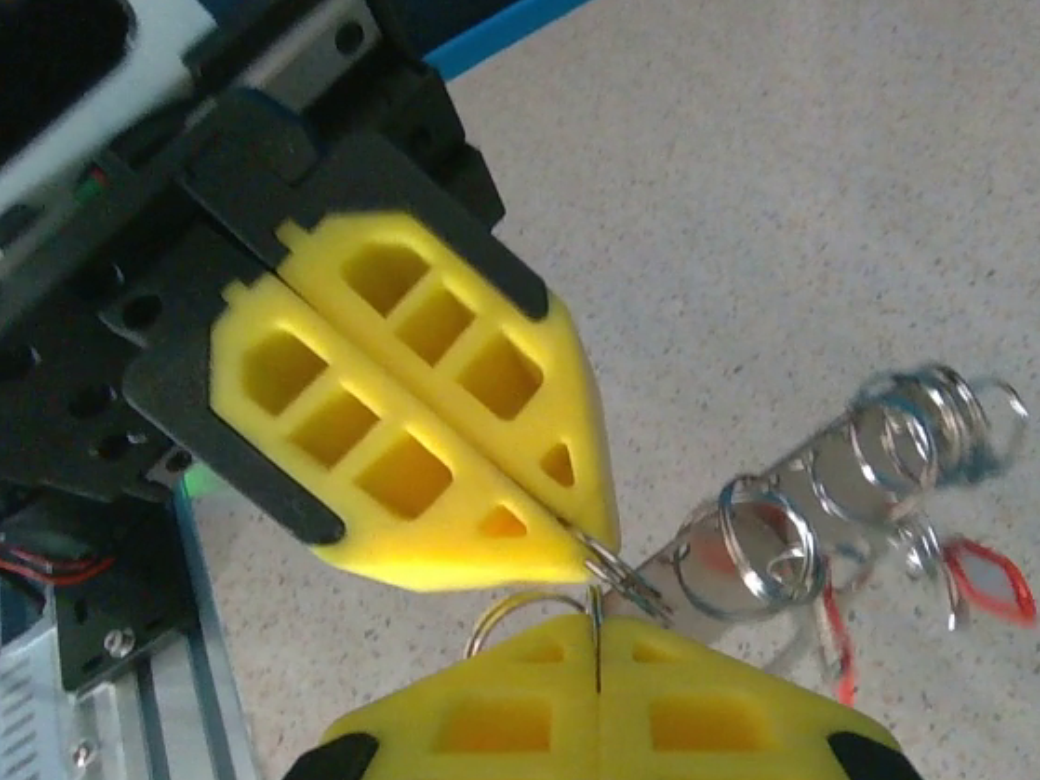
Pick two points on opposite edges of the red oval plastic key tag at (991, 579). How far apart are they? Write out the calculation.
True span ≈ 2.3 cm
Endpoints: (979, 607), (1002, 556)
Span in the image = √((1002 − 979)² + (607 − 556)²) = 56 px
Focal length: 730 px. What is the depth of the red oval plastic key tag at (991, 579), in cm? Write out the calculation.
Depth = focal length × true span / span in the image = 730 × 2.3 / 56 = 30.0 cm
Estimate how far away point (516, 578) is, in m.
0.105
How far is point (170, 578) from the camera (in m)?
0.386
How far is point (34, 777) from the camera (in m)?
0.352
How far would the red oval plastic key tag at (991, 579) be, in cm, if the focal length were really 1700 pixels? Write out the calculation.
Depth = focal length × true span / span in the image = 1700 × 2.3 / 56 = 69.8 cm
